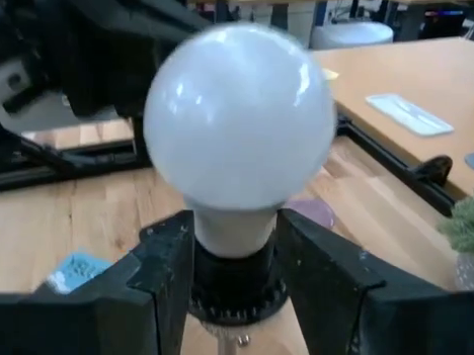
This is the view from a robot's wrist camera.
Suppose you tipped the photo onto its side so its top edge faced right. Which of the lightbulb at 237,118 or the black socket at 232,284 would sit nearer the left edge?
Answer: the black socket
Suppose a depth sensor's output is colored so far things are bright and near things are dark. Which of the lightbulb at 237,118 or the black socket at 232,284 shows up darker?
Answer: the lightbulb
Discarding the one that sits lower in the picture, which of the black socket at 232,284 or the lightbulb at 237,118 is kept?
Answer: the lightbulb
